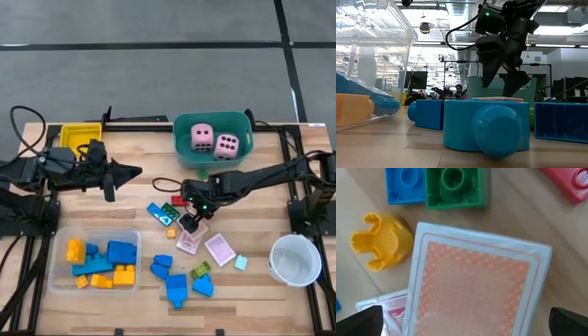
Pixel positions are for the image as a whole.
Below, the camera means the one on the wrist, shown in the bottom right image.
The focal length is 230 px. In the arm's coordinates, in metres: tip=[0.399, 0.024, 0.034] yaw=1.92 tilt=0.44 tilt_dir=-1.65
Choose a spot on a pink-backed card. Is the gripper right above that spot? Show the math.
Pink-backed card: at (466, 304)
Where the gripper would land: (471, 311)
Offset right in the picture ≈ -0.003 m
Offset up in the picture ≈ 0.003 m
Picture right, in the arm's axes = (cos(yaw), sin(yaw)) = (cos(1.92), sin(1.92)) = (-0.342, 0.940)
Picture up, in the arm's axes = (-sin(yaw), cos(yaw)) = (-0.940, -0.342)
Move = offset right · picture right + offset up · picture up = -0.003 · (-0.342, 0.940) + 0.003 · (-0.940, -0.342) = (-0.002, -0.004) m
Target = tip + move = (0.399, 0.024) + (-0.002, -0.004) = (0.397, 0.020) m
Length of the move = √((-0.002)² + (-0.004)²) = 0.004 m
Lined up (within 0.02 m)? 0.004 < 0.02, so yes
